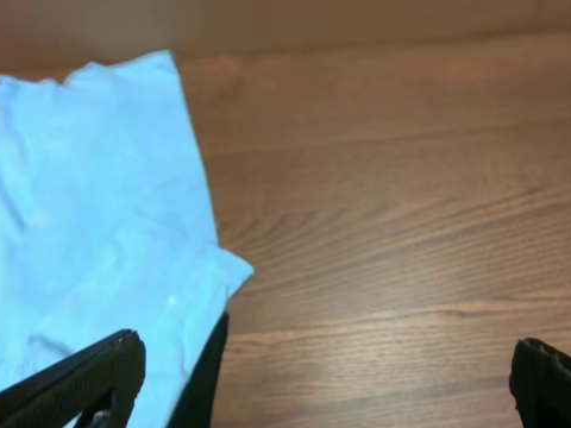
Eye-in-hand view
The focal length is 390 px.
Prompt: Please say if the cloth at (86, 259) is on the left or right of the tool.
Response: left

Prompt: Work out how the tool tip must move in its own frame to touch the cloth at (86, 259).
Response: left: 24.3cm, then down: 13.7cm, then forward: 25.3cm

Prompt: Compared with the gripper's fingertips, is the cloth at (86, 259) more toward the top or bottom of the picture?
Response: top

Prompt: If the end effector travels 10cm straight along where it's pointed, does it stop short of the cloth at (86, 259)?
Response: yes

